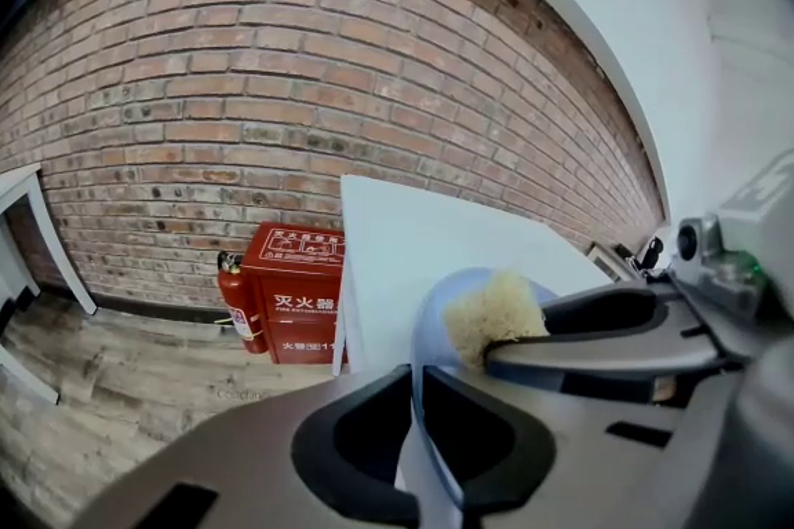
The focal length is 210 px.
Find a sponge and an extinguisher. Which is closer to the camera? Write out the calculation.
Sponge: pixel (499, 312), depth: about 9.7 cm
Extinguisher: pixel (232, 283), depth: about 52.4 cm
Compare the depths: 9.7 < 52.4
Closer to the camera: sponge
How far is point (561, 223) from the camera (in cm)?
100.2
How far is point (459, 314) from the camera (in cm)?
11.1
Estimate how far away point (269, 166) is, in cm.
47.4
